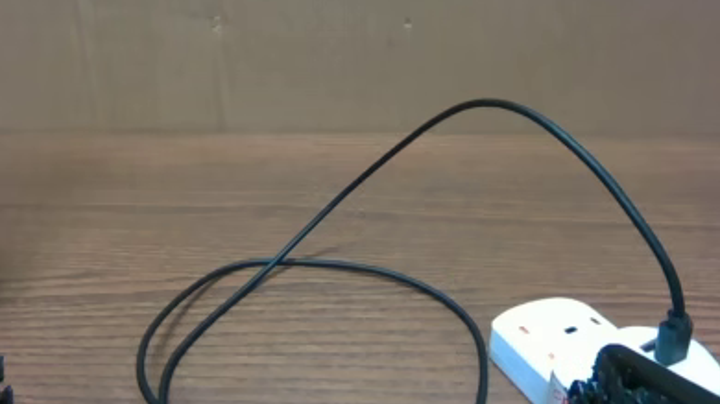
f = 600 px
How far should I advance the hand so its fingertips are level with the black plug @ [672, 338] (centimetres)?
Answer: Approx. 12.5 centimetres.
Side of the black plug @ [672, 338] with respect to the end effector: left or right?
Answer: Right.
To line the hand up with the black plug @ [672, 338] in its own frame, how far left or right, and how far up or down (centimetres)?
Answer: Right by 15.6 centimetres, then down by 10.4 centimetres.
